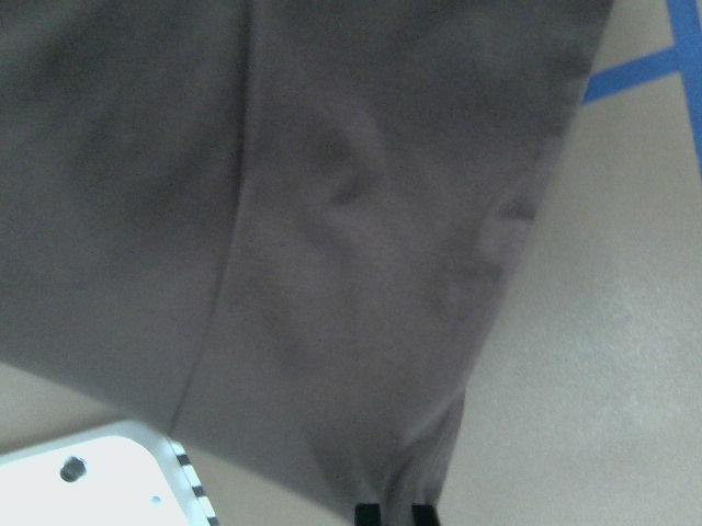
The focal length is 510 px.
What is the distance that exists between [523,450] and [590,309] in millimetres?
71

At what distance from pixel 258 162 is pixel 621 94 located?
0.142m

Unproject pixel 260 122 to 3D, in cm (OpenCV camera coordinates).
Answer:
(-3.7, -5.6, 20.3)

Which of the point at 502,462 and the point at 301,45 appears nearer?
the point at 301,45

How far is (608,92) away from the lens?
0.619ft

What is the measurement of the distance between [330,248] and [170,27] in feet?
0.350

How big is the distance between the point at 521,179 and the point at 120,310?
6.97 inches

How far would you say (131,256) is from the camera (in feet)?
0.706

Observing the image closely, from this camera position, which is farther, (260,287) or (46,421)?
(46,421)

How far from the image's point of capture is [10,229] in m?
0.218

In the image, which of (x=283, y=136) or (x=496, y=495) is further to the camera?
(x=496, y=495)

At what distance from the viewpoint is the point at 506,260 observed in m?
0.207

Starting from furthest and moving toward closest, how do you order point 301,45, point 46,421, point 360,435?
point 46,421, point 360,435, point 301,45

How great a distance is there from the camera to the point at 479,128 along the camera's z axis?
195mm

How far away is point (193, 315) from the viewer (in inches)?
8.64

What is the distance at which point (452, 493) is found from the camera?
237 mm

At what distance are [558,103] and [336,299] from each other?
115 millimetres

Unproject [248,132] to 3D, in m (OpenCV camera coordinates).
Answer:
(-0.042, -0.052, 0.205)

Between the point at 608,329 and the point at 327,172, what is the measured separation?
0.134 metres

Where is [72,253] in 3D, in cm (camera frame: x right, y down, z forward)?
(-12.0, -0.3, 21.7)

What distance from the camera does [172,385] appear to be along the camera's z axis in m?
0.226

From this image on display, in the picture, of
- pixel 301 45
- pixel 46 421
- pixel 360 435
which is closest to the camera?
pixel 301 45

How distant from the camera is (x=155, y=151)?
209 millimetres
